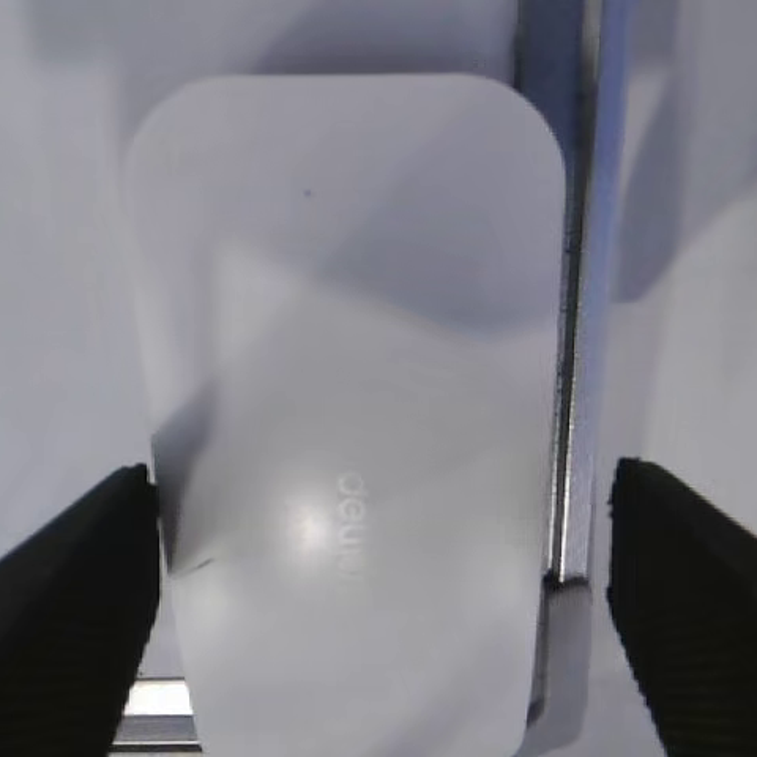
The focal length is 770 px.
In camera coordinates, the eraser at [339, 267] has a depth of 4 inches.
